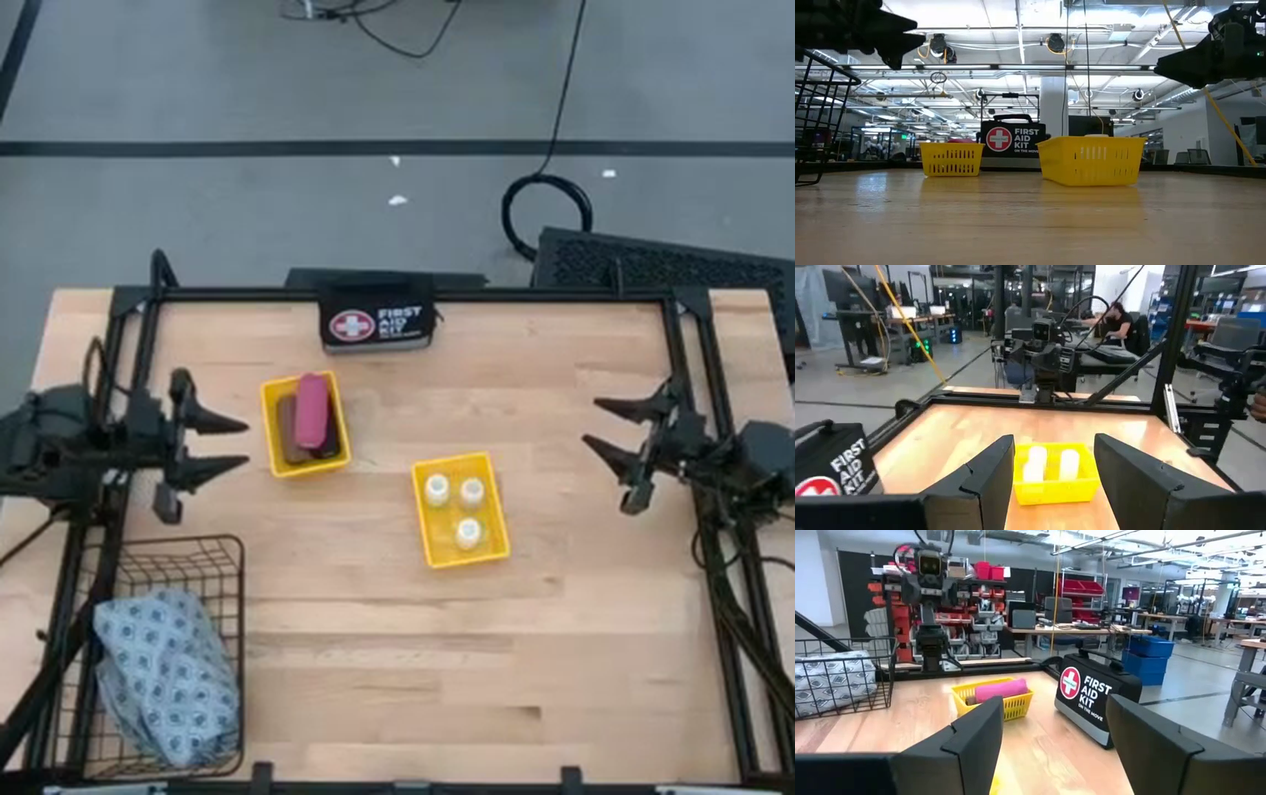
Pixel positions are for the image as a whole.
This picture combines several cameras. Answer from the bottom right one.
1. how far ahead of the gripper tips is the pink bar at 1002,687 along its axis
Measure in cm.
Roughly 34.5 cm.
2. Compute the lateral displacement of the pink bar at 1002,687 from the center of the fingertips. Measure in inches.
Left: 2.9 in.
